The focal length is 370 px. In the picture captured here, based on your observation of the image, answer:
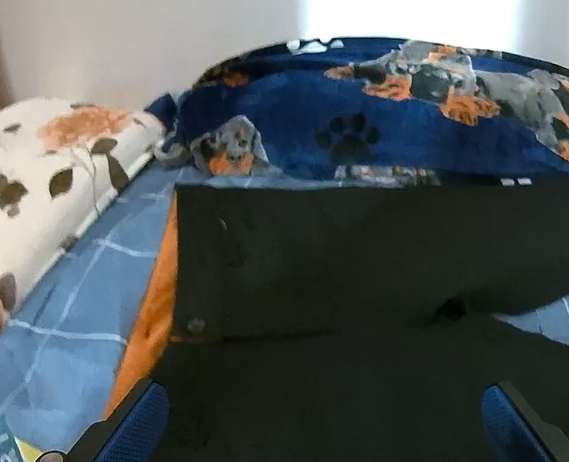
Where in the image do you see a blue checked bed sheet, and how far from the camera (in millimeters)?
(69, 300), 341 millimeters

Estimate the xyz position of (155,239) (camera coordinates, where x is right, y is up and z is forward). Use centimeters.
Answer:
(-14.9, -0.8, 41.2)

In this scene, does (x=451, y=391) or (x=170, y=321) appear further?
(x=170, y=321)

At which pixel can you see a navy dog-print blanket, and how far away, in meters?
(413, 119), 0.427 meters

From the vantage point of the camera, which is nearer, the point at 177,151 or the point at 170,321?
the point at 170,321

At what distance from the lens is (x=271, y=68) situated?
0.536 meters

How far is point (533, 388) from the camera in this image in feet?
0.647

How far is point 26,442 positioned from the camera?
8.33 inches

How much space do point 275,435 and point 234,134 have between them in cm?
39.1

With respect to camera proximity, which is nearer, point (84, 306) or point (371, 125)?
point (84, 306)

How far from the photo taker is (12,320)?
0.328 meters

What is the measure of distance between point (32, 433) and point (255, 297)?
9.12 inches

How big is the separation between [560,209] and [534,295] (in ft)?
0.537

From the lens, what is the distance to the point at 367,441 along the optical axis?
0.620 feet

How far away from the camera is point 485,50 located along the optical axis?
0.473 meters

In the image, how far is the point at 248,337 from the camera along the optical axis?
27.2cm

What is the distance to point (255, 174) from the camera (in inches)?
19.93

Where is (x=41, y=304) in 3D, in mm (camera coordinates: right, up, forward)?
(-269, -71, 340)

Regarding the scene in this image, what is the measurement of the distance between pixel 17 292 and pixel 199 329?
263 millimetres
